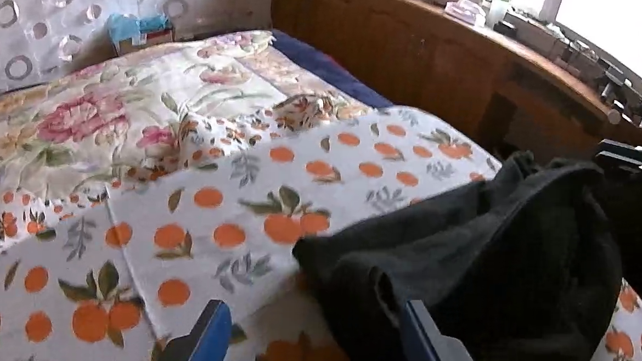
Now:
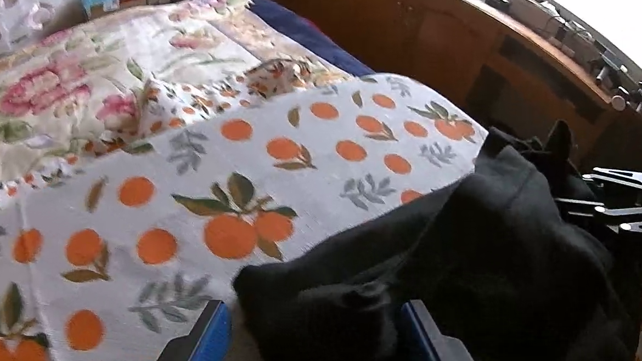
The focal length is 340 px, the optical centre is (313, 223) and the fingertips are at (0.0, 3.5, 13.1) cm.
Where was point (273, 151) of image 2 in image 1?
[311, 170]
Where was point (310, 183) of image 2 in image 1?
[341, 193]
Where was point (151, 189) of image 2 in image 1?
[220, 196]
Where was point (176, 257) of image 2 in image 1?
[244, 242]
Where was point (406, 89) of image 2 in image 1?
[415, 119]
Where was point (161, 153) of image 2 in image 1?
[224, 171]
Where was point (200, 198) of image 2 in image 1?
[259, 203]
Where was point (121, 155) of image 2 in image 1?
[191, 172]
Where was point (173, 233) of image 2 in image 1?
[241, 226]
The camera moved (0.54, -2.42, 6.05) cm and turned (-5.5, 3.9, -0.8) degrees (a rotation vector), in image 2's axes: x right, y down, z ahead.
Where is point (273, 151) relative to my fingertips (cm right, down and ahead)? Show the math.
Match in image 1: (311, 170)
Lens distortion: small
Without the rotation = (311, 170) rotated by (5.5, -3.9, 0.8) degrees = (289, 136)
Parallax in x = 289 − 273 = 16 px
Pixels from centre = 289 − 313 = -24 px
Depth = (focal length × move right − pixels from centre × move ahead) / parallax = (340 × 0.54 − (-24) × 6.05) / 16 = (183.6 − (-145.2)) / 16 = 328.8 / 16 = 20.6 cm
Right of the camera ≈ -2.5 cm
Down from the camera ≈ -4.5 cm
From the fingertips = (right, down, depth) − fingertips = (-2.5, -4.5, 20.6) − (0.0, 3.5, 13.1) = (-2.5, -8.0, 7.5) cm
Between the fingers? no
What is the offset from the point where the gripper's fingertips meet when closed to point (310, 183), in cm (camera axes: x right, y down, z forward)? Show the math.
Match in image 1: (341, 193)
Lens distortion: small
Without the rotation = (341, 193) rotated by (5.5, -3.9, 0.8) degrees = (319, 160)
Parallax in y = 160 − 183 = -23 px
Pixels from centre = 160 − 223 = -63 px
Depth = (focal length × move down − pixels from centre × move ahead) / parallax = (340 × (-2.42) − (-63) × 6.05) / (-23) = (-822.8 − (-381.15)) / (-23) = -441.65 / (-23) = 19.2 cm
Right of the camera = (x − centre x) × depth / focal length = (310 − 313) × 19.2 / 340 = -0.2 cm
Down from the camera = (y − centre y) × depth / focal length = (183 − 223) × 19.2 / 340 = -2.3 cm
From the fingertips = (right, down, depth) − fingertips = (-0.2, -2.3, 19.2) − (0.0, 3.5, 13.1) = (-0.2, -5.8, 6.1) cm
Between the fingers? no
